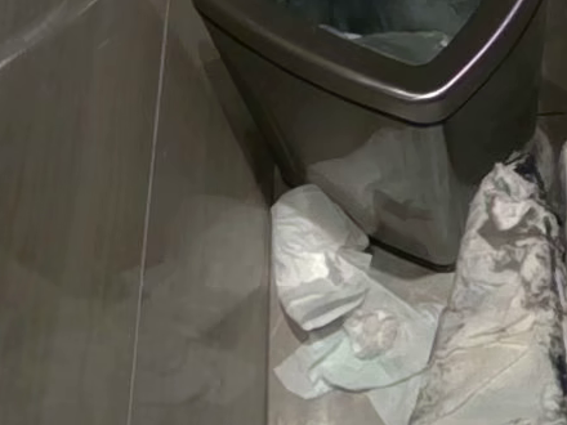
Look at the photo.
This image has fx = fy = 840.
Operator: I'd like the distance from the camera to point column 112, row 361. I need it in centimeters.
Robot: Point column 112, row 361 lies at roughly 49.4 centimeters from the camera.
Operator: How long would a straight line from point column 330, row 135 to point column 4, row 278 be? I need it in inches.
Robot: Measured in 3D, the distance from point column 330, row 135 to point column 4, row 278 is 11.7 inches.
